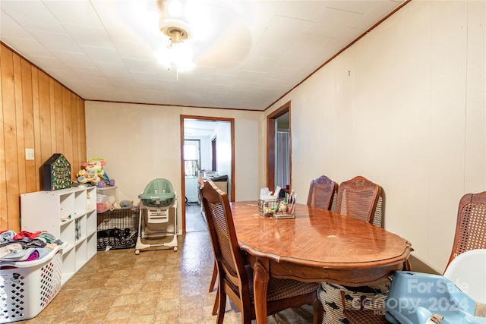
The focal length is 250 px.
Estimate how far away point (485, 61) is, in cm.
117.7
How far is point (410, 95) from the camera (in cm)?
144.1
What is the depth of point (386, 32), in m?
1.558
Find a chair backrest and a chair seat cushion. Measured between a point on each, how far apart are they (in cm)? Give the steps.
Chair backrest: at (225, 238), depth ≈ 124.3 cm
Chair seat cushion: at (279, 287), depth ≈ 126.8 cm
Gap across the image ≈ 37.7 cm
Depth gap = 126.8 - 124.3 = 2.5 cm
Straight-line distance = √(gap across the image² + depth gap²) = √(37.7² + 2.5²) = 37.8 cm
